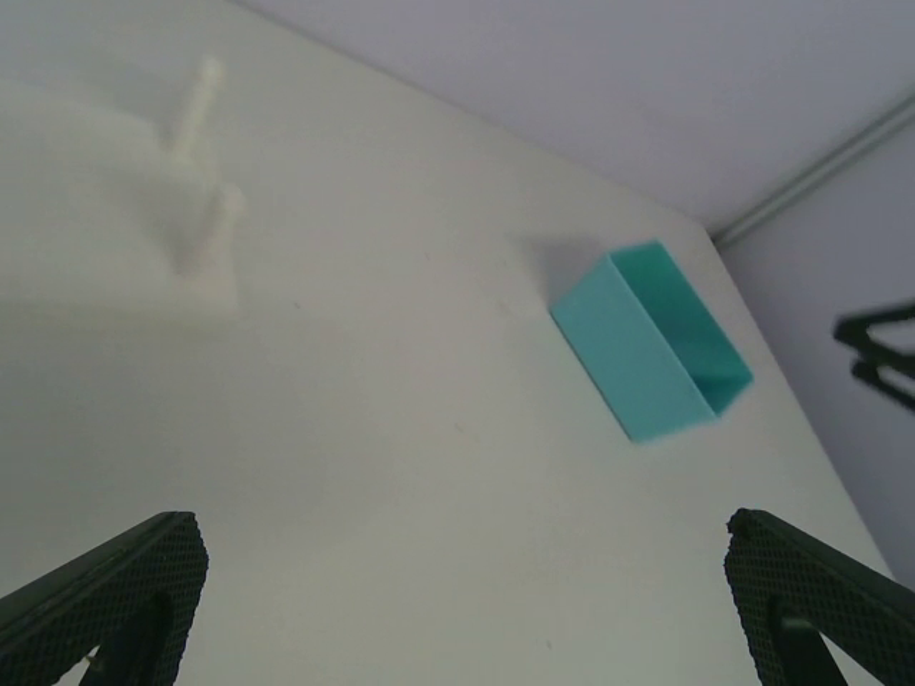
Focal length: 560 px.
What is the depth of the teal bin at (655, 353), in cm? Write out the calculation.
Actual size: about 13.5 cm
Edges: (596, 264), (702, 422)
Size in the image = sqrt((702 - 596)^2 + (422 - 264)^2) = 190 px
Depth = focal length * actual size / size in the image = 560 * 13.5 / 190 = 39.8 cm
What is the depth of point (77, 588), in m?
0.067
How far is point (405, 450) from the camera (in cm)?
30.3
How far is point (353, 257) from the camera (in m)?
0.352
